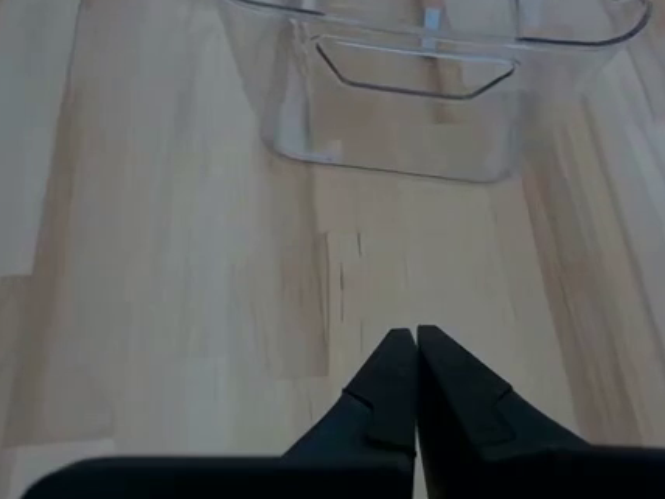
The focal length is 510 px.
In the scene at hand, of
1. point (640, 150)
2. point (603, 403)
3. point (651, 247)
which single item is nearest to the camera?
point (603, 403)

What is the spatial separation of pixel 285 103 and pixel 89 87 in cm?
11.2

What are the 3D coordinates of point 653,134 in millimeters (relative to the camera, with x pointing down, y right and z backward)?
(-68, 189, -290)

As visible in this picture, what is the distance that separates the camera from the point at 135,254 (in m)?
0.251

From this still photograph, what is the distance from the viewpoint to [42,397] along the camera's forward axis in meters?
0.222

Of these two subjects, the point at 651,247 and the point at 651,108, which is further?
the point at 651,108

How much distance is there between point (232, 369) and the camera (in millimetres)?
229

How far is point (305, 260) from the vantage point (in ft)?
0.826

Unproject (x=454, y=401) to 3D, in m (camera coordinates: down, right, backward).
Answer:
(0.021, 0.017, -0.069)

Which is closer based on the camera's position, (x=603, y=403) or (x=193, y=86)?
(x=603, y=403)

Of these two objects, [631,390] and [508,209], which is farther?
[508,209]

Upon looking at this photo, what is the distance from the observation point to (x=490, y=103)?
11.68 inches

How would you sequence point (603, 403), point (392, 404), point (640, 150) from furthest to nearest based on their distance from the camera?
point (640, 150) > point (603, 403) > point (392, 404)

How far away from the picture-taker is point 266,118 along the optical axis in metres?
0.288

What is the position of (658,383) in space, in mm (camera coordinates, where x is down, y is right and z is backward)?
(63, 153, -229)

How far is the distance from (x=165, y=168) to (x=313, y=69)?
10.6 cm

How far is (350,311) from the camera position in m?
0.241

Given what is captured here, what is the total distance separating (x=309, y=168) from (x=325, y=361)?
0.105 metres

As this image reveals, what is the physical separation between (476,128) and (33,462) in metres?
0.272

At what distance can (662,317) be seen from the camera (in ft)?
0.794

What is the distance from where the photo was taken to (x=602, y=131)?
29.0 centimetres

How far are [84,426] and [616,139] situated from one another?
31.4 cm

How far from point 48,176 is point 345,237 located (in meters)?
0.159
